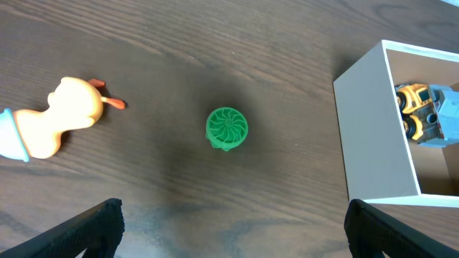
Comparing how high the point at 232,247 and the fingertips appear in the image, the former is lower.
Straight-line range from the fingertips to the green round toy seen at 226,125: 19 cm.
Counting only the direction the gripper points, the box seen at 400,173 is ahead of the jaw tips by 12 cm.
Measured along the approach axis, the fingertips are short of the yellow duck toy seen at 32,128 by 13 cm.
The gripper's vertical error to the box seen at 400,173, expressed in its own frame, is 7 cm down.
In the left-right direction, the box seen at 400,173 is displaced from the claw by 17 cm right.
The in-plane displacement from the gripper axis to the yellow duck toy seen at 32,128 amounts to 19 cm left and 3 cm down.
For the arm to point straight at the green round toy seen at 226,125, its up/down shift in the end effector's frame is 5 cm down.
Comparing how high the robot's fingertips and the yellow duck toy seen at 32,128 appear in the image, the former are lower.
